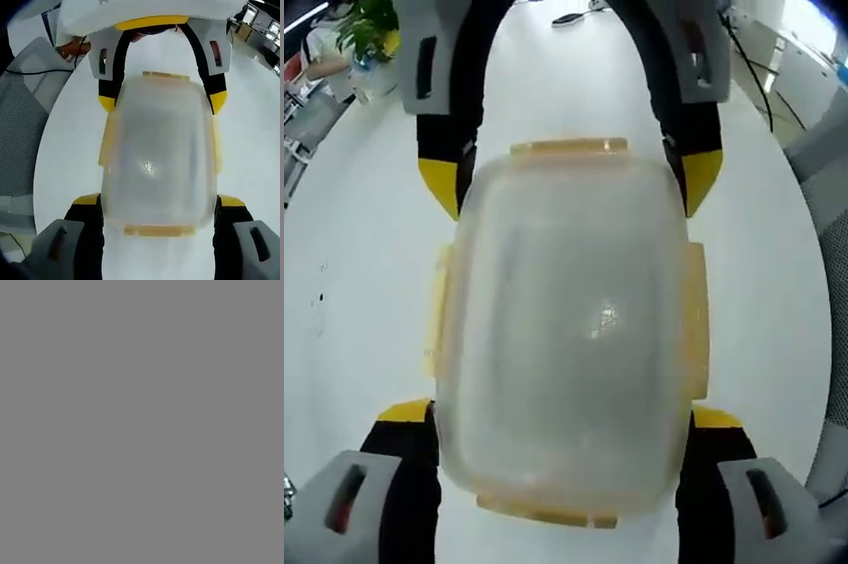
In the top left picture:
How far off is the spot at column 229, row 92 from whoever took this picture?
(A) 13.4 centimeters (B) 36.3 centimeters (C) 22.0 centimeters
(C)

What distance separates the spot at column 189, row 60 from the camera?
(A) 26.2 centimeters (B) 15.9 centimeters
(A)

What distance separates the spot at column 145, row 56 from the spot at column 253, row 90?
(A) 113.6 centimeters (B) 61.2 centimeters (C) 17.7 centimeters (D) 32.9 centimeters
(D)

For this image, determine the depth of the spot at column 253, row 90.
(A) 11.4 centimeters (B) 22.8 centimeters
(B)

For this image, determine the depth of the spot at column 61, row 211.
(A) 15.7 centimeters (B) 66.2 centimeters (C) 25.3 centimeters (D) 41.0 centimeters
(A)

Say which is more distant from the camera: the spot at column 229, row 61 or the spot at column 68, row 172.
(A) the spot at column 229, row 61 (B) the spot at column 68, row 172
(B)

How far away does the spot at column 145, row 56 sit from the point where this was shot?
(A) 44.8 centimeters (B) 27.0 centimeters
(B)

